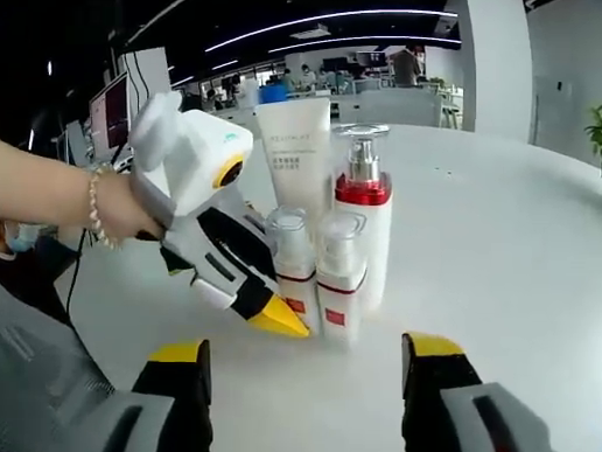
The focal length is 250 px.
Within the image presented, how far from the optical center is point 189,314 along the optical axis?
0.24m

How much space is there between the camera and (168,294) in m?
0.28

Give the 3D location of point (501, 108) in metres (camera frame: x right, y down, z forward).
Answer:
(1.978, -1.189, 1.615)

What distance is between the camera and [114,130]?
1.688 ft

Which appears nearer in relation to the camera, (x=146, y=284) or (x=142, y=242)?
(x=146, y=284)

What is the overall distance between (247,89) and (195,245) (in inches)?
115.09

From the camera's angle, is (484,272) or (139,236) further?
(484,272)

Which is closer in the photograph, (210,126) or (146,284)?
(210,126)

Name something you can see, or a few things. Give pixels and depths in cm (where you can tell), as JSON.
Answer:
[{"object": "white round table", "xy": [518, 255]}, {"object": "tall pump bottle", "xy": [377, 243], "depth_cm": 17.3}, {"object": "white Revitalift tube", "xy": [295, 151], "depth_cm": 17.4}, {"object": "monitor", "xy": [109, 115], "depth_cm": 50.8}, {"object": "bead bracelet", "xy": [93, 210]}]

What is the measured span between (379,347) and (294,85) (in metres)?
5.38

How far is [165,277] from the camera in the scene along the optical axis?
1.004 ft

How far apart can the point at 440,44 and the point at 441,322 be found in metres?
5.42

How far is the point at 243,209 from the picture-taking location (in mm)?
207

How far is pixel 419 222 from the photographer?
0.33 m

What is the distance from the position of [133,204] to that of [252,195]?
0.35m

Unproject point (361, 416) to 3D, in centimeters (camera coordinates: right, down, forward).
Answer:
(4.3, 14.0, 13.7)

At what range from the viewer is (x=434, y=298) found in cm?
21.6

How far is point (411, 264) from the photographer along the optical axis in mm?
264
